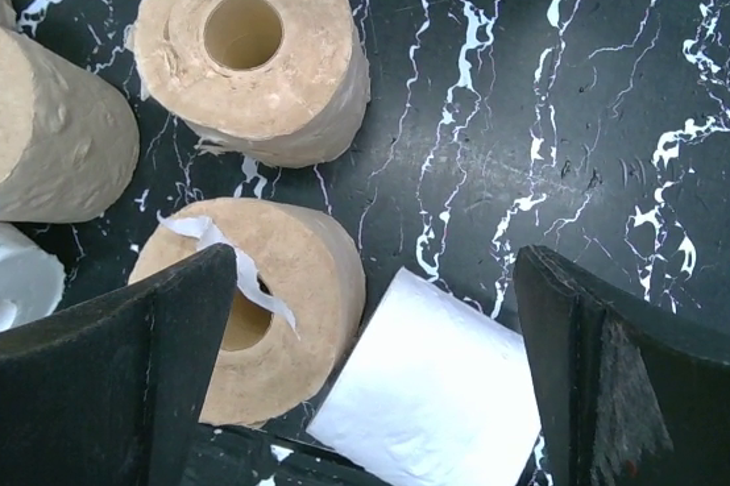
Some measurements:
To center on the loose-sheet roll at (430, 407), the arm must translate right.
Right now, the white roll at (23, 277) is 279 millimeters from the gripper tips.
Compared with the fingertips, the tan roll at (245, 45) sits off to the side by 77 millimeters left.
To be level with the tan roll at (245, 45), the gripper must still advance 169 millimeters.
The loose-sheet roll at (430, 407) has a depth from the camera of 252 millimeters.
